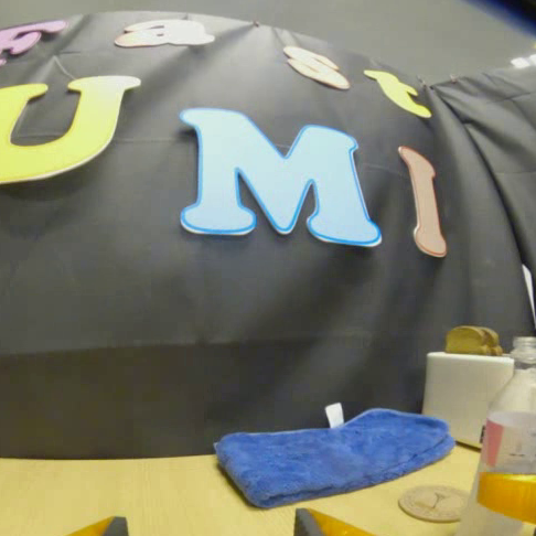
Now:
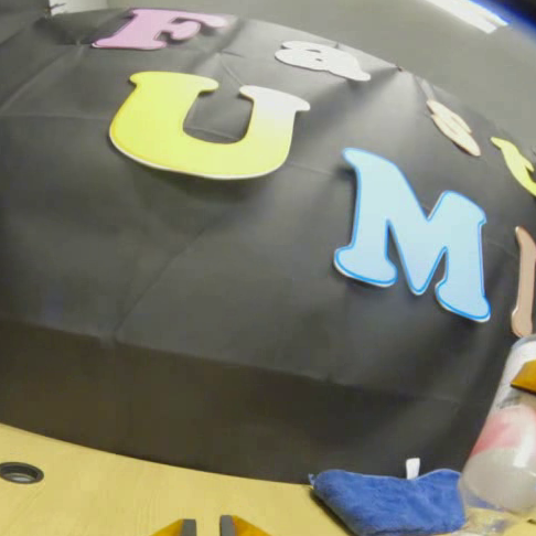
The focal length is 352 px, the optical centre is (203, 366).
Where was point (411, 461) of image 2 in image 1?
[331, 408]
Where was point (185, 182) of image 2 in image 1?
[19, 189]
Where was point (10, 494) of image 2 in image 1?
out of view
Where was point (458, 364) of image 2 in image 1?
[358, 295]
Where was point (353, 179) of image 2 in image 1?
[194, 138]
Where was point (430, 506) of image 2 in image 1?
[350, 456]
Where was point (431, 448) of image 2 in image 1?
[351, 389]
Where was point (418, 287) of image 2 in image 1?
[284, 226]
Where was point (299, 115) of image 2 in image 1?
[129, 92]
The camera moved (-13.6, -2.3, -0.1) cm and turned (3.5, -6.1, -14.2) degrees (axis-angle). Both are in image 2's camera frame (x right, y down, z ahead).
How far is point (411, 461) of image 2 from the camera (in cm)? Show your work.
Match in image 1: (331, 408)
Lens distortion: too large to triangulate
Depth ≈ 56.2 cm
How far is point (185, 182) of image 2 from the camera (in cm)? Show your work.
Match in image 1: (19, 189)
Lens distortion: too large to triangulate
Depth ≈ 49.3 cm
